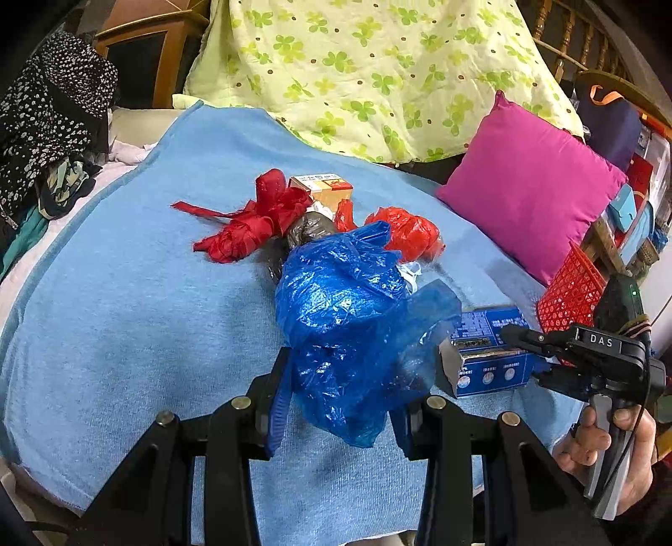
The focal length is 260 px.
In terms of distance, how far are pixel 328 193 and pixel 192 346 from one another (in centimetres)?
25.7

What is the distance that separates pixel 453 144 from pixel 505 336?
0.809 metres

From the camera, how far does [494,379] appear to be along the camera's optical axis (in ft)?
0.591

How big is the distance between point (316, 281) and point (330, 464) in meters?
0.117

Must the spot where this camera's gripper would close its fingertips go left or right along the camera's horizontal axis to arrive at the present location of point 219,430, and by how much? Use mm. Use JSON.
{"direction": "left", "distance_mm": 35}

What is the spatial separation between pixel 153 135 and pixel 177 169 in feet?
0.783

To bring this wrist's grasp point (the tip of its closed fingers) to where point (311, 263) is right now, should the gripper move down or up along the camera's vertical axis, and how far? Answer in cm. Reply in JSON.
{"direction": "up", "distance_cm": 4.7}

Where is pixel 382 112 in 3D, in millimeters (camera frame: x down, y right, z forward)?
(-666, 177, 800)

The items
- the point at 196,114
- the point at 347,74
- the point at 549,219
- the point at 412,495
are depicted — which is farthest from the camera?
the point at 347,74

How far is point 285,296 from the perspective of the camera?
0.118 metres

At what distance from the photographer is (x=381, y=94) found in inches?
30.76

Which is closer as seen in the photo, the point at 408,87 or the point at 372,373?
the point at 372,373

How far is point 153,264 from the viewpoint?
20.7cm

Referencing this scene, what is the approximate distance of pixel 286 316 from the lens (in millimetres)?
115

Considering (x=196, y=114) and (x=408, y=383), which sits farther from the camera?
(x=196, y=114)

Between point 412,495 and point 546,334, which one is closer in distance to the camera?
point 412,495

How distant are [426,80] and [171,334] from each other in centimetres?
106.1

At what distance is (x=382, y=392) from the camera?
0.298 feet

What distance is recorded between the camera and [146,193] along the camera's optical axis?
0.945 ft

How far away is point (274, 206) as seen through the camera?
0.231 metres

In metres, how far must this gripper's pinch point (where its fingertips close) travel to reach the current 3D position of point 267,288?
0.122

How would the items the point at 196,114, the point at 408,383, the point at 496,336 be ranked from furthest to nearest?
1. the point at 196,114
2. the point at 496,336
3. the point at 408,383

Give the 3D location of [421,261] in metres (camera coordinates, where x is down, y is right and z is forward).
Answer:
(-0.037, 0.115, 0.333)

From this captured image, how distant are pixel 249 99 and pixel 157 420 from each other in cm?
98.8

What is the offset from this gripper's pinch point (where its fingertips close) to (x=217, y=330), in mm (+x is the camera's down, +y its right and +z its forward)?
(-2, -91, 53)

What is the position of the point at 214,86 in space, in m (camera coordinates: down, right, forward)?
(-0.753, -0.450, 0.662)

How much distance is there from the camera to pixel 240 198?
0.339m
